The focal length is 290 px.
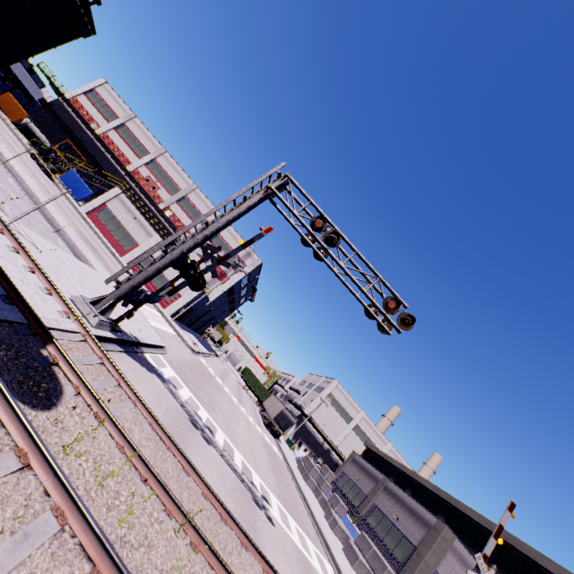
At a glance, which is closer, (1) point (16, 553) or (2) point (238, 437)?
(1) point (16, 553)

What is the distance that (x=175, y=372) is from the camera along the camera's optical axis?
52.9 feet

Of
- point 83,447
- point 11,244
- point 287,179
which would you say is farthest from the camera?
point 287,179

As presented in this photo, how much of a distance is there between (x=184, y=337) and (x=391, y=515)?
24819 millimetres

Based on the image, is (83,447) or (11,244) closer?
(83,447)

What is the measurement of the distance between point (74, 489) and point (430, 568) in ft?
83.3

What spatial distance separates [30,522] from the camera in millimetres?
3303

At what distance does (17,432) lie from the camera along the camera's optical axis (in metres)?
3.84

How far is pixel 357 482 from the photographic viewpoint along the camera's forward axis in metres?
30.8

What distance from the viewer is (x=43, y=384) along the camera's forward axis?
17.2ft

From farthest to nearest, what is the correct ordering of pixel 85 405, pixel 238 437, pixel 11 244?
pixel 238 437 → pixel 11 244 → pixel 85 405

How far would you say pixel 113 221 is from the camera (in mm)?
34688

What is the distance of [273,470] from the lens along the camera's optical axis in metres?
21.1

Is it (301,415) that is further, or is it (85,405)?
(301,415)

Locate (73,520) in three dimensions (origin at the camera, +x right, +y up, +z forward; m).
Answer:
(-2.72, -2.97, 3.65)

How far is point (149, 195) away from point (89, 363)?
130 feet

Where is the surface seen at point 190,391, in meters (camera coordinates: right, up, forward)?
(-5.39, -5.84, 16.03)

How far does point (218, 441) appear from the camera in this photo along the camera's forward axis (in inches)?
532

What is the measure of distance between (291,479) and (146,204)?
135ft

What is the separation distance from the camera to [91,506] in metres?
4.28

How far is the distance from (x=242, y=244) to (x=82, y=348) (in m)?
7.03

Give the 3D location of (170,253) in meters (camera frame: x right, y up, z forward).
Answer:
(-4.25, 1.23, 10.49)

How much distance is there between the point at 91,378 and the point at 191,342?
2760cm
